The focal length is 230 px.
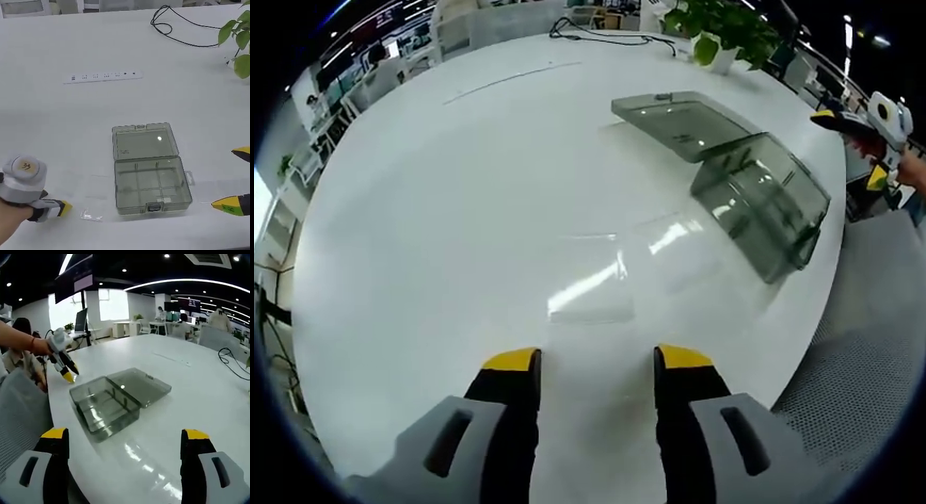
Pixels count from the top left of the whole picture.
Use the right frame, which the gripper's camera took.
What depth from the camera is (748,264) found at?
151mm

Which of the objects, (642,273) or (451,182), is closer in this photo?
(642,273)

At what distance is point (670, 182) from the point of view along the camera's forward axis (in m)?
0.185

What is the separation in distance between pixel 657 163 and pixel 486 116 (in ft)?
0.743

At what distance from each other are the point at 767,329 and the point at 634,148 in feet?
0.671

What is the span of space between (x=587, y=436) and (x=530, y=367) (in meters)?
0.062

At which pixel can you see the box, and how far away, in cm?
[763,204], 18.2 cm

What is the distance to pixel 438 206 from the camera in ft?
0.550

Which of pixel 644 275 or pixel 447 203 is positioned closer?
pixel 644 275

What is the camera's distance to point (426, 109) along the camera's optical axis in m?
0.272

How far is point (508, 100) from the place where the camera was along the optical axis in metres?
0.255

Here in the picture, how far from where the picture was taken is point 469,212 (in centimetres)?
16.5

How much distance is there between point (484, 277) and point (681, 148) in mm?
179

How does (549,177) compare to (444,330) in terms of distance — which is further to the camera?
(549,177)

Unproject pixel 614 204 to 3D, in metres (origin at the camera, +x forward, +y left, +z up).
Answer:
(0.171, -0.019, 0.037)

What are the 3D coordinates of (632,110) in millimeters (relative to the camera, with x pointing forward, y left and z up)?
(193, -43, 144)

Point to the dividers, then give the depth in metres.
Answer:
[592,281], 0.143 metres

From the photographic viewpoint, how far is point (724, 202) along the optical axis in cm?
17.7

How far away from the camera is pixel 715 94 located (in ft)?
1.044
